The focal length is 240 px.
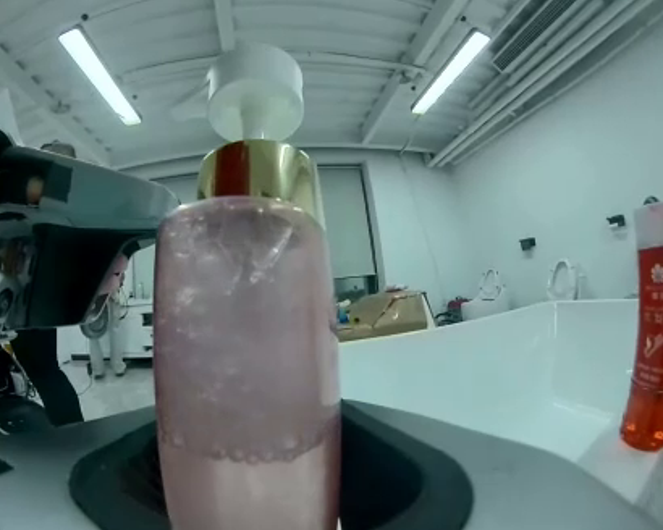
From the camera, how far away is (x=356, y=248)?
11.849 ft

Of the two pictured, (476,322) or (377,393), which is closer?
(377,393)

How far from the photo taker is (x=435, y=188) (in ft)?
12.76

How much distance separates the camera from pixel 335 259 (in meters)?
3.50

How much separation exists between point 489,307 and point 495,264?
0.76 meters

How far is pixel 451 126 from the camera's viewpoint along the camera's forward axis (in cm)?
344.3

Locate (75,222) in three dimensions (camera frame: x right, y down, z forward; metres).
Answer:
(-0.133, -0.026, 0.084)

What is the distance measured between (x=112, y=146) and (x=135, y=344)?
2.72m

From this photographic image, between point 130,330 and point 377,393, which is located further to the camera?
point 130,330

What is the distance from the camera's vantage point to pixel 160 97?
6.360 ft

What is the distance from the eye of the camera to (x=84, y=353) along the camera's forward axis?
209.6 centimetres

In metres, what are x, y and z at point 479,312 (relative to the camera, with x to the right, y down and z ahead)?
(1.865, 0.560, 2.953)

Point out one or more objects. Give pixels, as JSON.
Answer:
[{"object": "red bottle", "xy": [657, 328]}]

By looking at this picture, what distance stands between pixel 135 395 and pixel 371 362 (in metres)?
2.15

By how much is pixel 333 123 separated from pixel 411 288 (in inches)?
98.42

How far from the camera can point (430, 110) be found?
3.08 meters

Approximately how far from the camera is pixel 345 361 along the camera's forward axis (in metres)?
0.76

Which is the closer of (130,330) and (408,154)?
(130,330)
